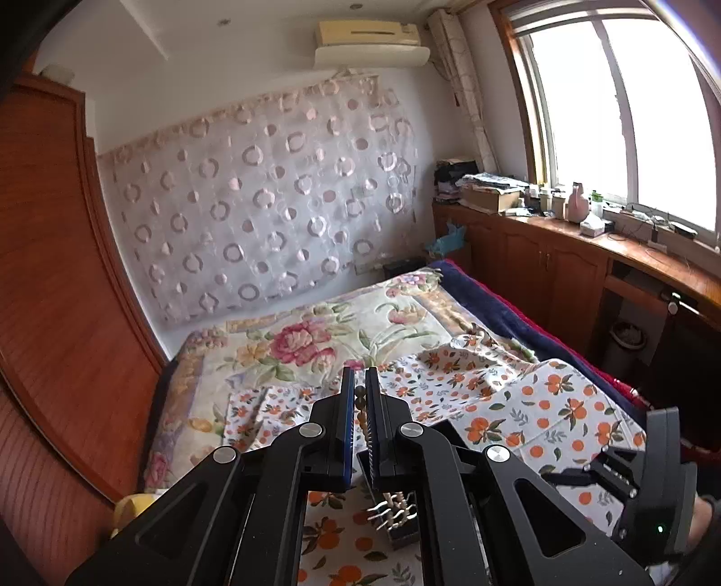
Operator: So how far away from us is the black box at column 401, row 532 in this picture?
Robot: 21 centimeters
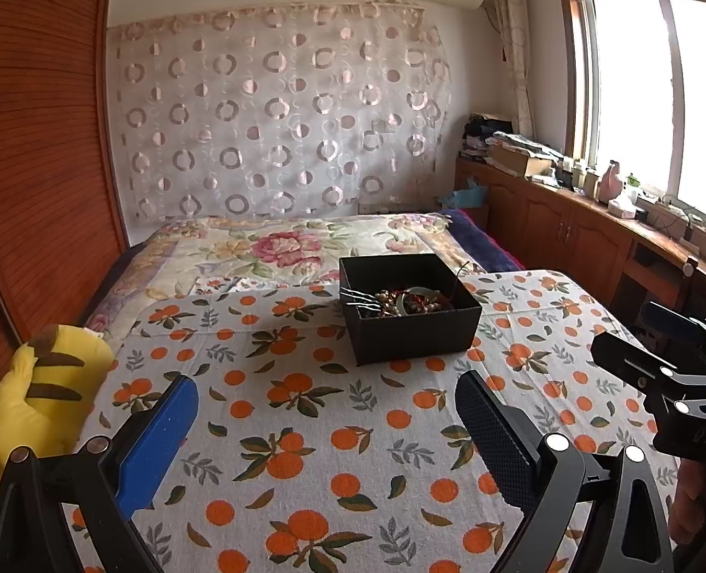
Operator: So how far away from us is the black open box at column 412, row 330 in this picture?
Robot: 30 centimeters
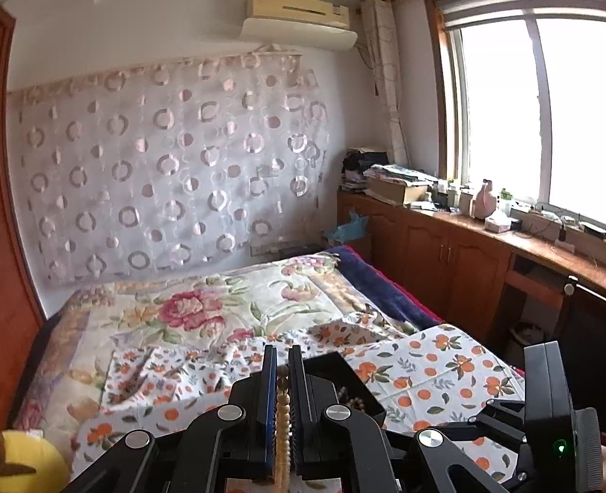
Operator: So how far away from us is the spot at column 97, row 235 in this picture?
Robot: 170 centimeters
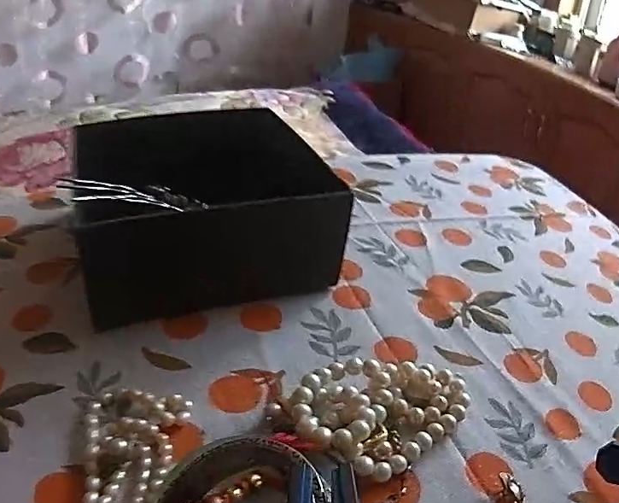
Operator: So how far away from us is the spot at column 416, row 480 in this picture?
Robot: 18 centimeters
